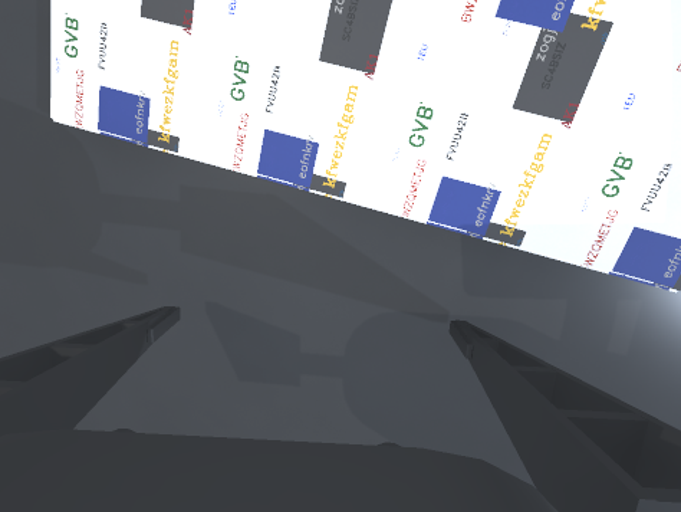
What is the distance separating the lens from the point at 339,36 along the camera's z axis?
4.55 inches

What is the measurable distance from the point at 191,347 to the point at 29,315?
85mm

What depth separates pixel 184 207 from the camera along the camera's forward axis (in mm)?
151

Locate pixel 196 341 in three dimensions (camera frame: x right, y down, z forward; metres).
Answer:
(-0.067, 0.040, 0.168)

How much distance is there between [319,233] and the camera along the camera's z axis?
0.15 meters

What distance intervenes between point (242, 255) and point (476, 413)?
0.396 feet

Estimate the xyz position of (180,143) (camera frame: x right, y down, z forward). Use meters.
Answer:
(-0.058, -0.041, 0.132)

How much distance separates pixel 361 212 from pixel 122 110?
9.4 cm

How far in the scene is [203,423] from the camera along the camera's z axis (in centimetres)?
18.0

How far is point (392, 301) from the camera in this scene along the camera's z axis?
5.86 inches

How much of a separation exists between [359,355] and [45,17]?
7.15 inches

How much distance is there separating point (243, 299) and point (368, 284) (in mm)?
55

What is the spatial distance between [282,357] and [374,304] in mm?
49

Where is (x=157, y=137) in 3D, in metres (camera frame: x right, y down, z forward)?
(-0.067, -0.043, 0.133)

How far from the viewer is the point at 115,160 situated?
0.493ft

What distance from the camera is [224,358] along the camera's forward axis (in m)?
0.17

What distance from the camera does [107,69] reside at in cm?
12.9

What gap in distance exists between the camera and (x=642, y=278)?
121 mm
